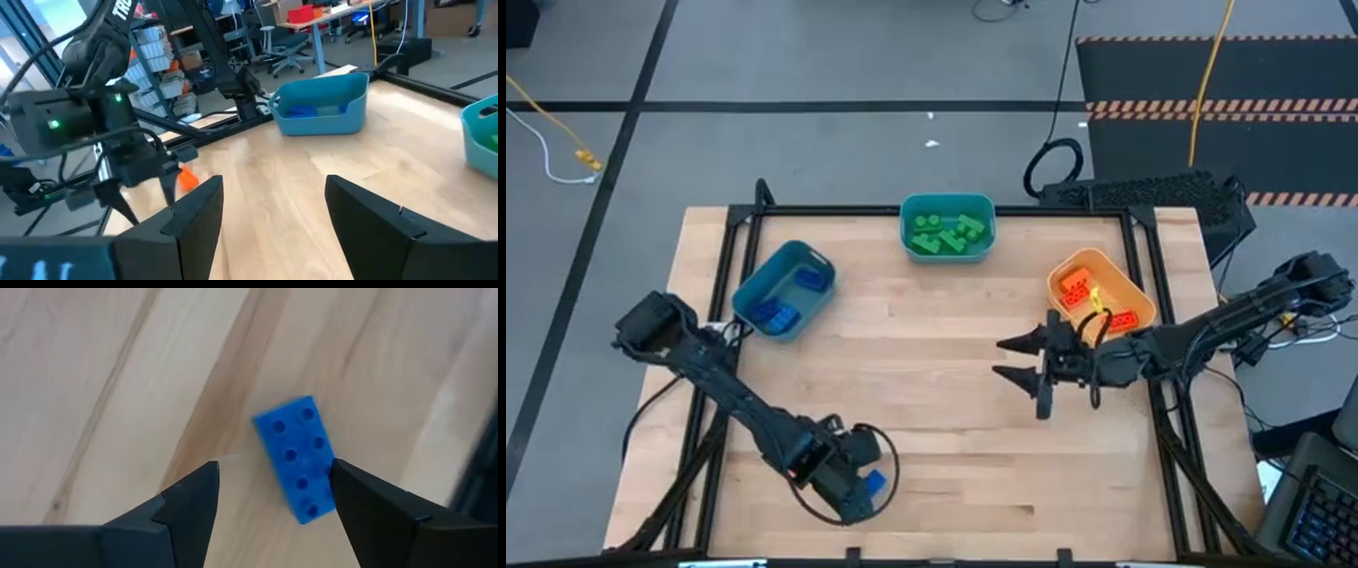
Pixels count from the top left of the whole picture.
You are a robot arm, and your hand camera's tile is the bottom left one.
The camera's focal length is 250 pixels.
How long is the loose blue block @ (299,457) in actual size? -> 0.065 m
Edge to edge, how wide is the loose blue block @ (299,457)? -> 0.033 m
